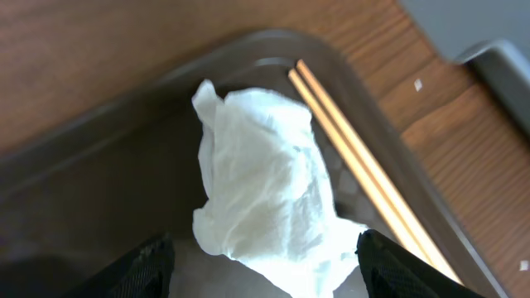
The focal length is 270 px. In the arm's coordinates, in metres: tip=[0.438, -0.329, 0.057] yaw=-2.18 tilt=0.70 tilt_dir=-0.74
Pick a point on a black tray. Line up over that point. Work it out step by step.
Black tray: pixel (102, 185)
Spot straight below the gripper: (257, 237)
Offset right in the image ≈ -0.083 m
Offset up in the image ≈ 0.025 m
Image right, in the arm's axes = (cos(yaw), sin(yaw)) = (cos(-2.18), sin(-2.18)) = (-0.572, -0.820)
Image up, in the arm's axes = (-sin(yaw), cos(yaw)) = (0.820, -0.572)
Move = offset right × image right + offset up × image up = -0.083 × (-0.572, -0.820) + 0.025 × (0.820, -0.572) = (0.068, 0.054) m
New position = tip + move = (0.438, -0.329) + (0.068, 0.054) = (0.506, -0.275) m
Distance to move = √(0.068² + 0.054²) = 0.087 m
Lined up already (within 0.02 m)? 0.087 ≥ 0.02, so no
